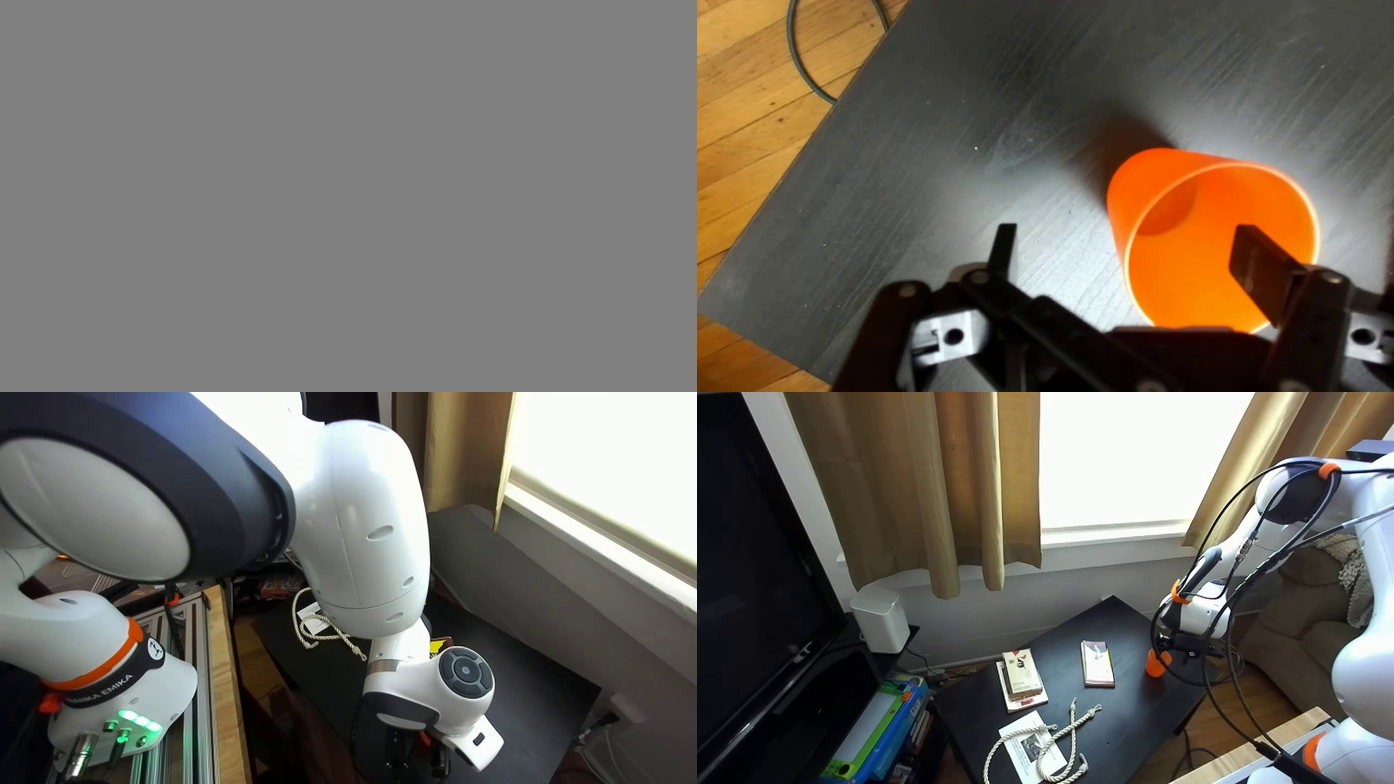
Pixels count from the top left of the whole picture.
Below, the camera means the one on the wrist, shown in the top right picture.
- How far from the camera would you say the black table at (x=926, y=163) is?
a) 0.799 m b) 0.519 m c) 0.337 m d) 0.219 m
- d
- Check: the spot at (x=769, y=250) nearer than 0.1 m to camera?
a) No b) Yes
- a
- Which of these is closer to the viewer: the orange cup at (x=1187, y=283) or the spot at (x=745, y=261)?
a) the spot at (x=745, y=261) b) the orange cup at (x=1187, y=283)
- b
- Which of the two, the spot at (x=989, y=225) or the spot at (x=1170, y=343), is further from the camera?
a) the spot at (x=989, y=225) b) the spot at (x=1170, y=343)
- a
